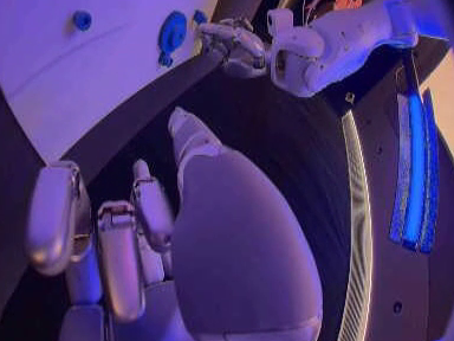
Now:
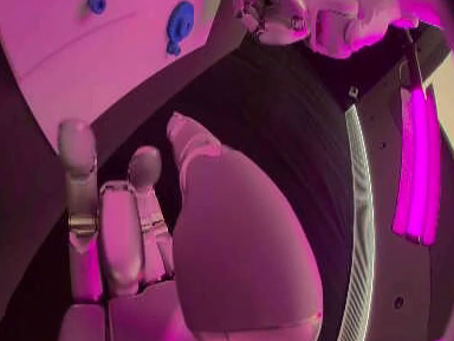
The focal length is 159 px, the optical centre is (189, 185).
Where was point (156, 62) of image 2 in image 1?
[148, 73]
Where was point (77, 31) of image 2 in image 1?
[64, 47]
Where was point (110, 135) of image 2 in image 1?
[103, 147]
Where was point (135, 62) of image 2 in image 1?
[126, 74]
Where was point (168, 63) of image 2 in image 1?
[160, 74]
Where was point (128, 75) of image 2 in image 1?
[119, 87]
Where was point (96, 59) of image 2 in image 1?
[85, 74]
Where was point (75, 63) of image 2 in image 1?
[63, 78]
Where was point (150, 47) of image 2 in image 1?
[142, 59]
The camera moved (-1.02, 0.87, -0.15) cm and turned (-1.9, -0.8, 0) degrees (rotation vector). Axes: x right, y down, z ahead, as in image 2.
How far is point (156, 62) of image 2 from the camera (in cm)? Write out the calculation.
Match in image 1: (148, 73)
Lens distortion: too large to triangulate
Depth ≈ 25.2 cm
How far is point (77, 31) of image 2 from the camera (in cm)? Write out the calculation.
Match in image 1: (64, 47)
Lens distortion: too large to triangulate
Depth ≈ 9.7 cm
